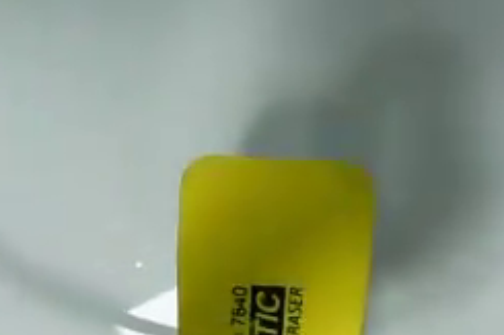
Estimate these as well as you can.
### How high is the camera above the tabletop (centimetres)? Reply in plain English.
The camera is 16.5 cm above the tabletop.

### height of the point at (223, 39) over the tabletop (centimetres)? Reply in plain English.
Measured up from the tabletop, the point at (223, 39) is at 0.0 cm.

